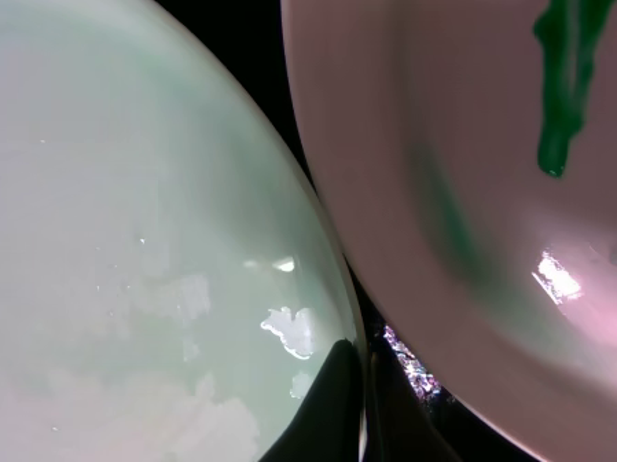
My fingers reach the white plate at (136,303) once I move 5.4 centimeters to the left, 0.5 centimeters up and 1.8 centimeters forward.
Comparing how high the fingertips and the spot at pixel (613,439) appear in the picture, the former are higher.
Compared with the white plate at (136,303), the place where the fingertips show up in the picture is lower.
